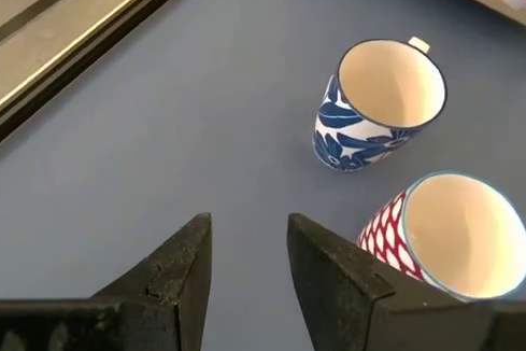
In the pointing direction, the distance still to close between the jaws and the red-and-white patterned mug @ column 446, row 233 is 14.5 centimetres.
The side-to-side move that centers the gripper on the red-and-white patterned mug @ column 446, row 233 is 17.1 centimetres to the right.
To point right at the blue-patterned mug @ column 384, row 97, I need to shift 13.2 centimetres to the right and 0.9 centimetres up.
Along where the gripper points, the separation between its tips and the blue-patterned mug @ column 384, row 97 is 20.7 centimetres.
